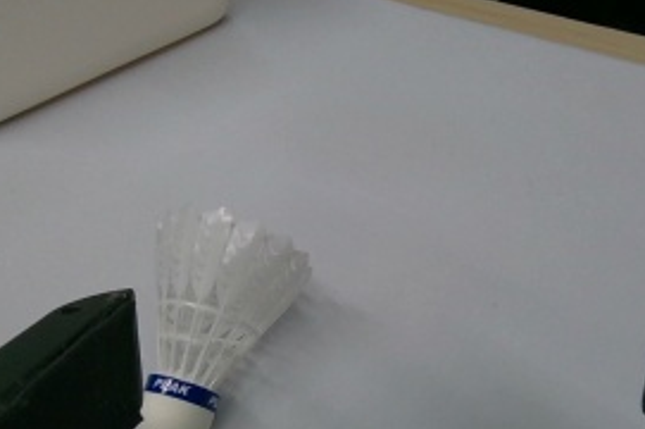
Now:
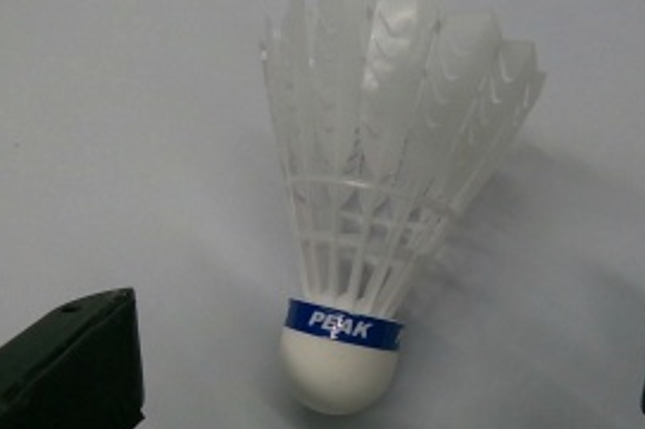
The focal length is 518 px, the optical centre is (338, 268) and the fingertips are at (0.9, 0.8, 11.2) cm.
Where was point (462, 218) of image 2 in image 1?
[264, 336]
